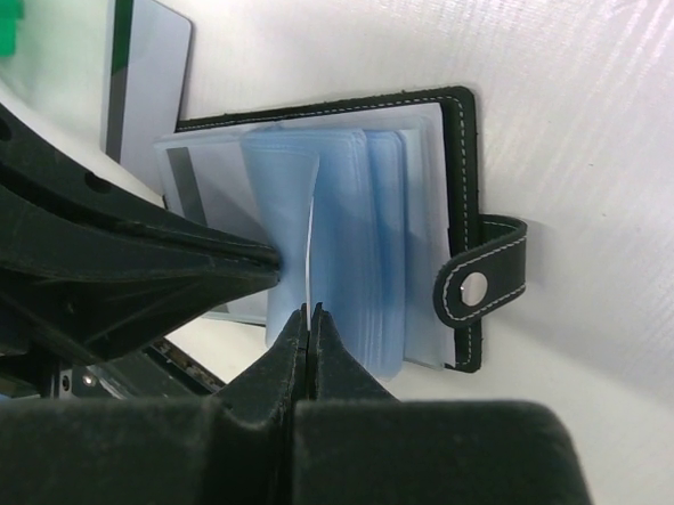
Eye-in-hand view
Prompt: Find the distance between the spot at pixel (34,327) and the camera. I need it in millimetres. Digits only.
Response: 141

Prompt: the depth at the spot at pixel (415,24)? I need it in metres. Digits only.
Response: 0.140

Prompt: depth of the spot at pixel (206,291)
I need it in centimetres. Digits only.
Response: 18.4

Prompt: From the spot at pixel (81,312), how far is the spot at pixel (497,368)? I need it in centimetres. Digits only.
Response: 15.7

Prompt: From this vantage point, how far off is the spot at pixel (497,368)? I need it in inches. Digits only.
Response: 6.7

